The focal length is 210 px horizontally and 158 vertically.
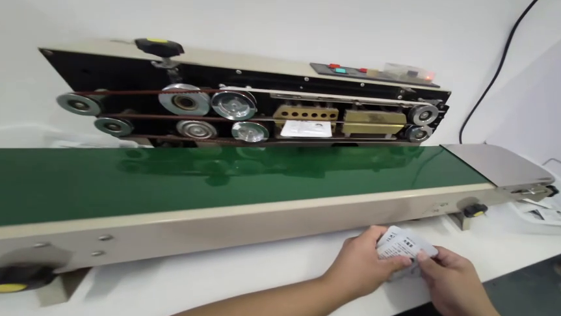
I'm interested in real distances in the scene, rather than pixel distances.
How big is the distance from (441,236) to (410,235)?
0.460ft

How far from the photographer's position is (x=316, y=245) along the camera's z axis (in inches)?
12.17

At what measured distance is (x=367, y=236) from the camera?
243mm

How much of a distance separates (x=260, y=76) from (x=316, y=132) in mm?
164

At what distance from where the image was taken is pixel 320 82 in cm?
33.3

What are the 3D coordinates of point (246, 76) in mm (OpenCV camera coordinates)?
(-45, -163, 370)

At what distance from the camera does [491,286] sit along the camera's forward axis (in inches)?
27.17

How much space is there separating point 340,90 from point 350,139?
10.8 cm

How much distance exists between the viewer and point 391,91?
1.070ft

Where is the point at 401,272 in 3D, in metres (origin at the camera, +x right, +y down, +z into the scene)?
(0.160, 0.213, 0.239)

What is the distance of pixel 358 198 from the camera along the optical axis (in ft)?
0.781

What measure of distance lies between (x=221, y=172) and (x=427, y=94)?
0.410m

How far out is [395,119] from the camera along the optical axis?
31.7cm

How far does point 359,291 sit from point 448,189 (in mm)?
195

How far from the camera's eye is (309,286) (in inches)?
8.66

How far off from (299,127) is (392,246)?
0.827 ft

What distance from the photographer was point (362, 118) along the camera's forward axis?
316 mm

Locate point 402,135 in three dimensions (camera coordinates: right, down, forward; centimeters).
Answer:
(23.3, -6.3, 36.4)
